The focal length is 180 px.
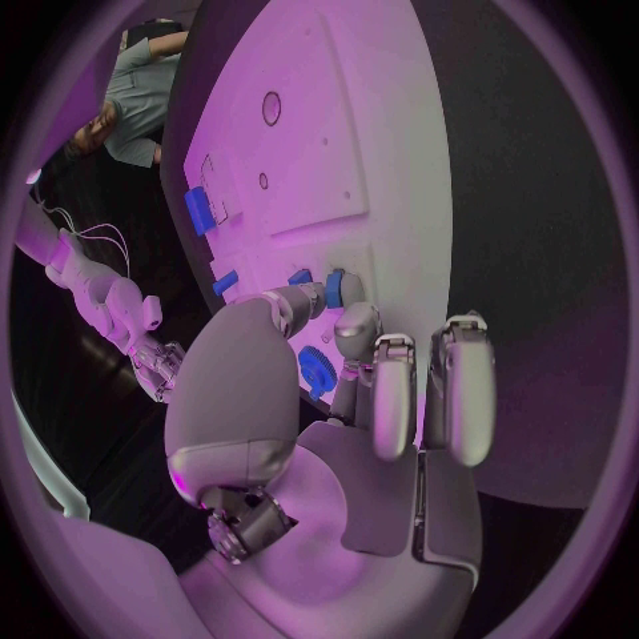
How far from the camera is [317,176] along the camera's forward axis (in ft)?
0.350

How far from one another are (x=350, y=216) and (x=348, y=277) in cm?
3.5

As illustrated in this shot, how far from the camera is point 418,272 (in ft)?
0.344

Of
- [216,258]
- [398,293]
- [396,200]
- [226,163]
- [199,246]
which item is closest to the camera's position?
[396,200]

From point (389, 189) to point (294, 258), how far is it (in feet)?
0.323

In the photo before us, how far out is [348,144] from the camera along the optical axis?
0.086 meters

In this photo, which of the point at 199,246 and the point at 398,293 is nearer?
the point at 398,293

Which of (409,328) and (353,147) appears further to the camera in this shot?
(409,328)

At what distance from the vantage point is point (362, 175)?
0.094m

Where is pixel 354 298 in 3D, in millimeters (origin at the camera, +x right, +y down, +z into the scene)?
(23, -12, 127)

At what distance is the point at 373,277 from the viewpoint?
0.126 m

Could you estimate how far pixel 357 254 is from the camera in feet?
0.401

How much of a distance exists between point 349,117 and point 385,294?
0.321 feet

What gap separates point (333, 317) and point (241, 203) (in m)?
0.147

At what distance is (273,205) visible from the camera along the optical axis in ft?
0.472

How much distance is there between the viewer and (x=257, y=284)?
0.243m

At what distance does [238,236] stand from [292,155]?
0.456 feet

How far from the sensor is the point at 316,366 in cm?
22.8

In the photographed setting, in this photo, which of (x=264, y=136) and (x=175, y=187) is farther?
(x=175, y=187)

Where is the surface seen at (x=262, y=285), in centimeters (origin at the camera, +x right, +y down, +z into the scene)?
(-7.9, -3.8, 23.5)

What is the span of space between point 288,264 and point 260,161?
0.082 metres

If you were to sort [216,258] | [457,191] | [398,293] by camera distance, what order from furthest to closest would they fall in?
[216,258]
[398,293]
[457,191]

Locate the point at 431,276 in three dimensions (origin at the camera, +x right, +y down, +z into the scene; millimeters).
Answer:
(69, -22, 101)
